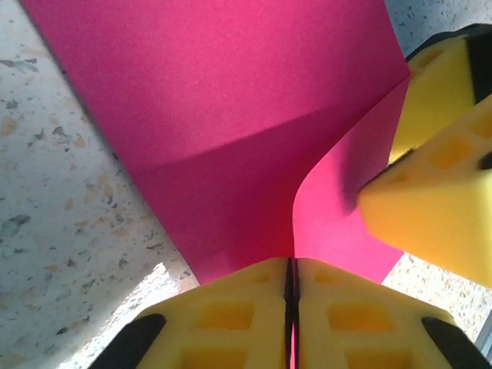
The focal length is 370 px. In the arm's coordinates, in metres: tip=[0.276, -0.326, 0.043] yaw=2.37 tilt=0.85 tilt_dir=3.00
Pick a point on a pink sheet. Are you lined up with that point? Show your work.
Pink sheet: pixel (225, 44)
Spot straight below the gripper: (228, 249)
Offset right in the image: about -0.003 m
Offset up in the image: about 0.063 m
Image right, in the arm's axes = (cos(yaw), sin(yaw)) = (cos(2.37), sin(2.37)) = (-0.717, 0.697)
Image up, in the arm's axes = (-sin(yaw), cos(yaw)) = (-0.697, -0.717)
Move = offset right * image right + offset up * image up = -0.003 * (-0.717, 0.697) + 0.063 * (-0.697, -0.717) = (-0.042, -0.047) m
Goal = tip + move = (0.276, -0.326) + (-0.042, -0.047) = (0.234, -0.373) m
Length of the move = sqrt((-0.042)^2 + (-0.047)^2) = 0.063 m
Lined up (within 0.02 m)? 0.063 >= 0.02, so no
